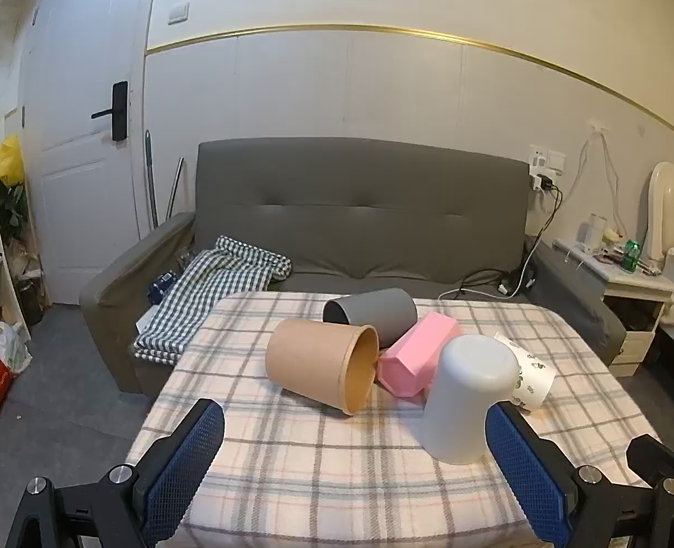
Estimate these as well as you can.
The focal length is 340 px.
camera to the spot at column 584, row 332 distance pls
About 0.708 metres.

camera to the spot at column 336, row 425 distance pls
About 0.298 metres.

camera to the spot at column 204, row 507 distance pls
About 0.204 metres.

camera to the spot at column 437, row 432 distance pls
About 0.253 metres.

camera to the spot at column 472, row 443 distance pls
About 0.241 metres.

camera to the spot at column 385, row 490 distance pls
About 0.230 metres.

